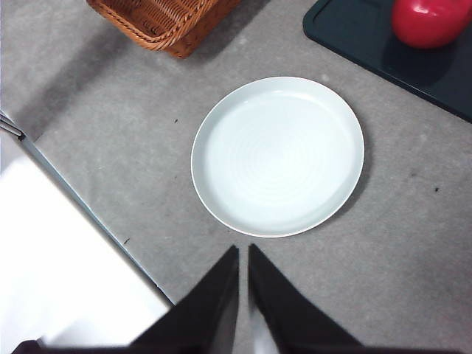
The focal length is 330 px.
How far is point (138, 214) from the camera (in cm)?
39.4
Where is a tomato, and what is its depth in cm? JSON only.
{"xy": [429, 20], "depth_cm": 31.7}
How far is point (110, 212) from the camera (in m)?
0.405
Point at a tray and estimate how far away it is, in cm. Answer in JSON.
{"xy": [369, 37], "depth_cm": 38.6}
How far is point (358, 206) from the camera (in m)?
0.331
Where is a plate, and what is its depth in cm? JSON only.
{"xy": [279, 154], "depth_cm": 36.8}
